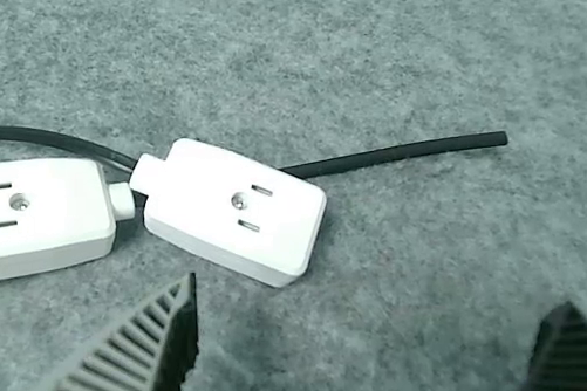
Prompt: Horizontally, relative to the straight-lying outlet block located at 12,215, is the tilted outlet block located at 234,211 left or right in the picture?
A: right
B: left
Response: A

Prompt: Is the measured width of the tilted outlet block located at 234,211 above 4.1 cm?
A: Yes
B: No
Response: B

